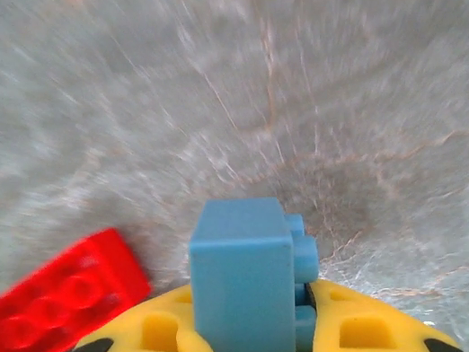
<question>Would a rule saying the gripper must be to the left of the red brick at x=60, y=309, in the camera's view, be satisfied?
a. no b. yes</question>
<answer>a. no</answer>
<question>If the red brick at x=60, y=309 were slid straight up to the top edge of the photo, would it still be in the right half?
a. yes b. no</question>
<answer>b. no</answer>
